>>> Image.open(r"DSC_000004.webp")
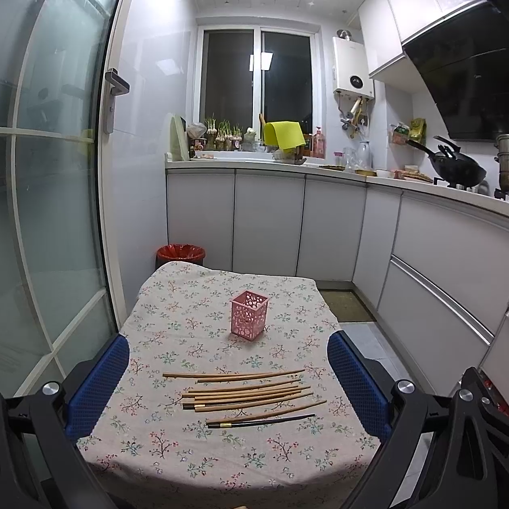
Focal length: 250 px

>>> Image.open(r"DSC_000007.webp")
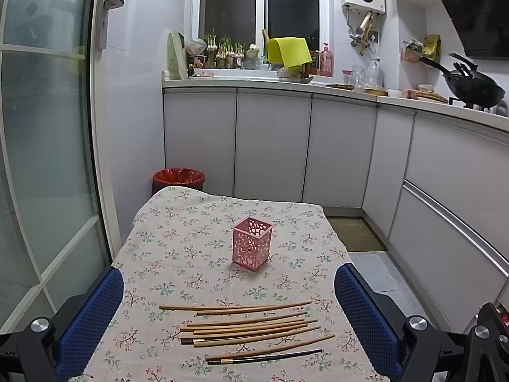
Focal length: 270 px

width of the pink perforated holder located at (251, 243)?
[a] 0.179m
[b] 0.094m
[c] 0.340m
b
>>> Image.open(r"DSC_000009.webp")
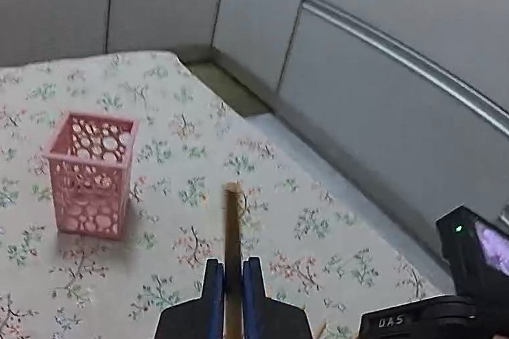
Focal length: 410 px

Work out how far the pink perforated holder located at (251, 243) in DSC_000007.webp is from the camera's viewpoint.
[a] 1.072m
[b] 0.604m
b
